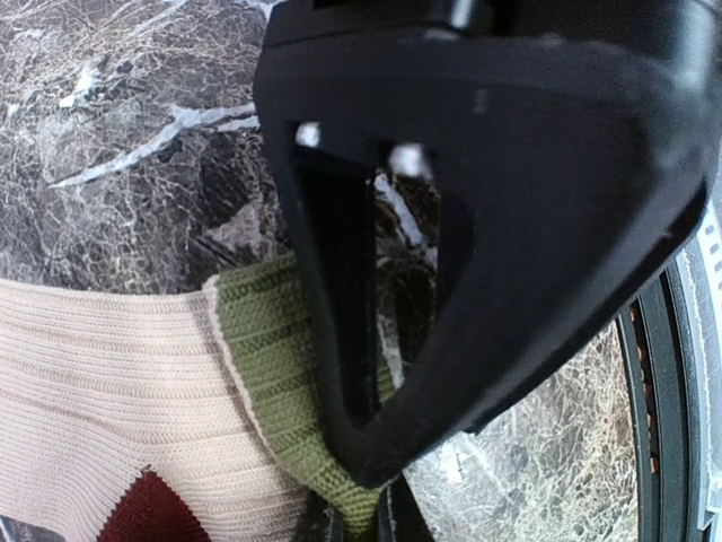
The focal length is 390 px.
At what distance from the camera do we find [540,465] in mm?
113

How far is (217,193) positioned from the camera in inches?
4.09

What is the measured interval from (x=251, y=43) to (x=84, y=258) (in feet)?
0.29

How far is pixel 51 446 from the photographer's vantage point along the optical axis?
74 mm

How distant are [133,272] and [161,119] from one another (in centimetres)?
4.8

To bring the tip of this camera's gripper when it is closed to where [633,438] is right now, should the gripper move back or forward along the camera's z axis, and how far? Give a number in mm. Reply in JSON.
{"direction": "forward", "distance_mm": 32}

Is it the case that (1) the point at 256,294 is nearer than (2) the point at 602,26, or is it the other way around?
(2) the point at 602,26

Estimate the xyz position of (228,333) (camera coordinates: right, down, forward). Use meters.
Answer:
(-0.029, 0.014, 0.088)

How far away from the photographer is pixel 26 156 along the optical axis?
0.09 meters

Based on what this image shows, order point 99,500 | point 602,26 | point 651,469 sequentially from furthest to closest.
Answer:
point 651,469 → point 99,500 → point 602,26

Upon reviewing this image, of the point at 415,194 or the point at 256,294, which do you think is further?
the point at 415,194

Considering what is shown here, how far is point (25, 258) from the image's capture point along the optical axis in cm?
8.8

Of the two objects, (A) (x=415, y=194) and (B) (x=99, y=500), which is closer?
(B) (x=99, y=500)

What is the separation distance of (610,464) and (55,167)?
0.749ft

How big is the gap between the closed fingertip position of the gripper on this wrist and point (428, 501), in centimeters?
2.8

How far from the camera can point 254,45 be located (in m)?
0.11

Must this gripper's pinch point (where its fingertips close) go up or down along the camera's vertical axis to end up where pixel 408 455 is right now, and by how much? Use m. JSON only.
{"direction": "up", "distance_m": 0.024}

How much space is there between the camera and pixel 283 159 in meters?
0.06

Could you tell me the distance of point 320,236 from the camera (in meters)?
0.07

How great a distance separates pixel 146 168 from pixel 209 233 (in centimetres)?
2.9

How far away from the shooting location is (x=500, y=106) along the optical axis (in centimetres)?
2.9

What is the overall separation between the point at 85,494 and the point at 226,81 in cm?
12.8

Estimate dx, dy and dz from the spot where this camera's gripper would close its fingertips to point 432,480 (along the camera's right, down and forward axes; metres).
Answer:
(0.022, 0.009, 0.012)

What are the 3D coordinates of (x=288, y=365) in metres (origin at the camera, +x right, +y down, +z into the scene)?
(-0.015, 0.021, 0.087)

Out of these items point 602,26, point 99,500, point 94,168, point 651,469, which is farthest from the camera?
point 651,469

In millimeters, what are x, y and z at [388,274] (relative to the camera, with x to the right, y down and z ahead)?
(11, 1, 111)

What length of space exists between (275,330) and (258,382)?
0.51 inches
